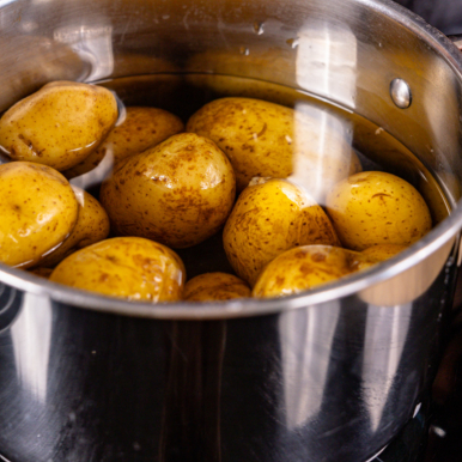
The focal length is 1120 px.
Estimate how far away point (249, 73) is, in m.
0.555
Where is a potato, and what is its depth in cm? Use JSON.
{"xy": [274, 141], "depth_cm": 52.3}
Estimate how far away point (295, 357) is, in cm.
35.9
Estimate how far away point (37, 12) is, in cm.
49.4
